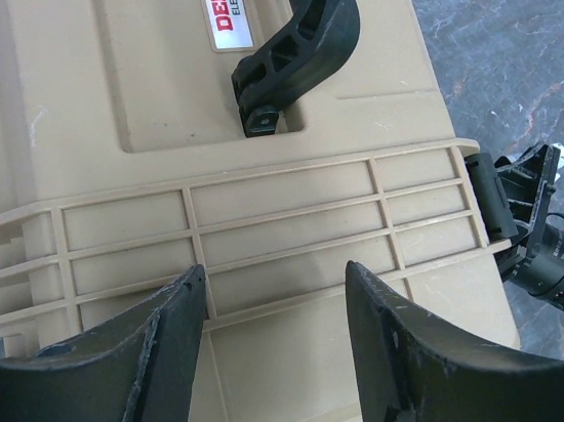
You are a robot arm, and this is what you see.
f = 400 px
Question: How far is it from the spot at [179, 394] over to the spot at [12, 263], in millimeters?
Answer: About 96 millimeters.

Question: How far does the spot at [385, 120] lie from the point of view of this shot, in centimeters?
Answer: About 19.2 centimeters.

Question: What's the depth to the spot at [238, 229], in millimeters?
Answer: About 161 millimeters.

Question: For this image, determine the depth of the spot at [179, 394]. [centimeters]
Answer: About 10.8 centimeters.

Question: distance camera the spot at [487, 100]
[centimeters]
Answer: About 51.0 centimeters.

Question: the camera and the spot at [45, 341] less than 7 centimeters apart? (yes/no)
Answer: No.

